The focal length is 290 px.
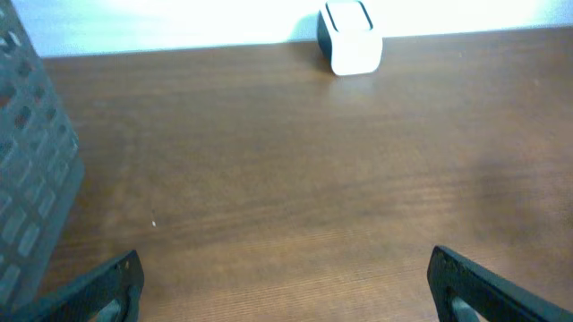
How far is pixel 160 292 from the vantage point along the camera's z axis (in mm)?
262

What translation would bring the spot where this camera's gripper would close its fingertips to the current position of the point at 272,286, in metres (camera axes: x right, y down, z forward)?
(-0.013, 0.083, 0.174)

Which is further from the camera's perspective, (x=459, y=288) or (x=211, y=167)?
(x=211, y=167)

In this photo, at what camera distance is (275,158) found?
1.236 feet

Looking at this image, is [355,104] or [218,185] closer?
[218,185]

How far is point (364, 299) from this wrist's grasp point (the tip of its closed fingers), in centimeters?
20.6

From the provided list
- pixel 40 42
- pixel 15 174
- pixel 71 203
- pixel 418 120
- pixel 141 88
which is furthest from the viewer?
pixel 40 42

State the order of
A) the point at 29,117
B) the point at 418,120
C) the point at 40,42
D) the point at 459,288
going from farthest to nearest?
the point at 40,42, the point at 418,120, the point at 29,117, the point at 459,288

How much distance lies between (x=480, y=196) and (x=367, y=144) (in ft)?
0.488

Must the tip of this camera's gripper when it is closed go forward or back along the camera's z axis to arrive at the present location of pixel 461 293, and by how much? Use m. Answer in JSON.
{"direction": "back", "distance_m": 0.020}

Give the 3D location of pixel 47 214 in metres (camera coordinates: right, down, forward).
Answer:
(-0.222, 0.049, 0.265)

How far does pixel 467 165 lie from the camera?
38.0 cm

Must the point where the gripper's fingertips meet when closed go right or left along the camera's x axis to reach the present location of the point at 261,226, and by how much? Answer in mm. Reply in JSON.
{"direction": "left", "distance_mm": 27}

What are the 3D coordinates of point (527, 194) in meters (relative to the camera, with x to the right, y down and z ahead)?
(0.293, 0.040, 0.352)

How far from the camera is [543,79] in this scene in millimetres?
533

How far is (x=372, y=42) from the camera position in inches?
19.24

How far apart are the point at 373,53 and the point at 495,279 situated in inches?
19.42

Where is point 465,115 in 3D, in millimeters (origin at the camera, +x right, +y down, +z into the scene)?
(277, -72, 451)

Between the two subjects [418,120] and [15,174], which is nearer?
[15,174]

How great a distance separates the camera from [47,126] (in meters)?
0.280

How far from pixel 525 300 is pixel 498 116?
1.605ft

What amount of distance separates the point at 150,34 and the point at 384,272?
0.556 metres

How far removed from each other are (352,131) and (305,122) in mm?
68

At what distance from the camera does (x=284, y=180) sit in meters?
0.354

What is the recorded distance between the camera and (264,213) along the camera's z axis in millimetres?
322

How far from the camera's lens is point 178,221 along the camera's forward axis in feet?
1.023

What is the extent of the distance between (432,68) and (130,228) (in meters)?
0.557
